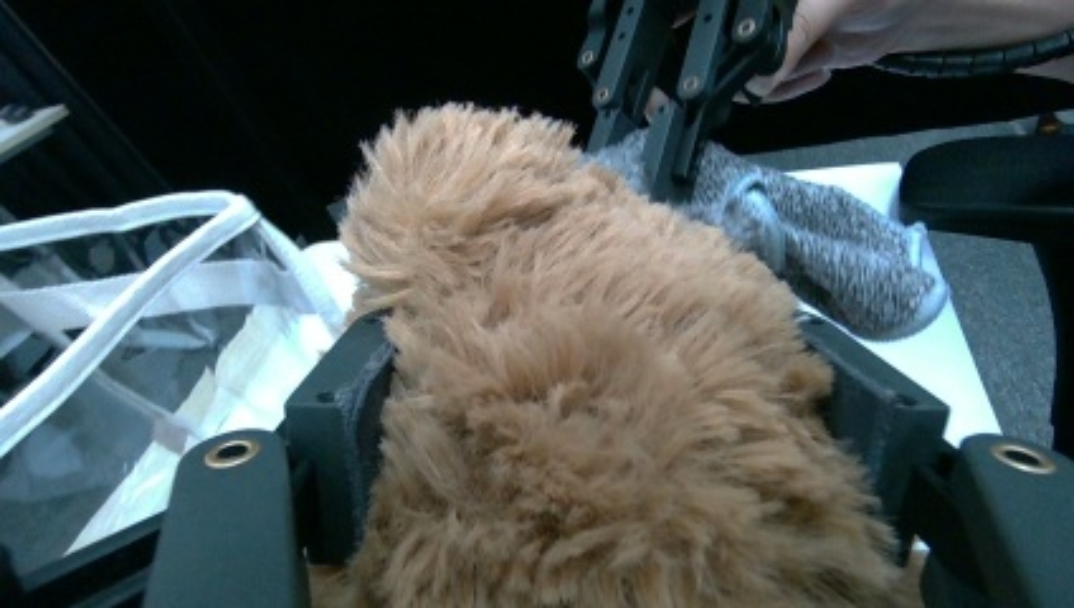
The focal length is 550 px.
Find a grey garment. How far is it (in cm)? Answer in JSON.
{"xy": [844, 254], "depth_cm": 16.2}
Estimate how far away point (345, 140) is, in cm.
149.0
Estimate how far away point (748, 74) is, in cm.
16.5
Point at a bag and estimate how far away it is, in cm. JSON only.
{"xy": [173, 310], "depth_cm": 29.9}
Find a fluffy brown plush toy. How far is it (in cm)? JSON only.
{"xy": [616, 472], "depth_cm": 6.6}
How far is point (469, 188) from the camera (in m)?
0.089
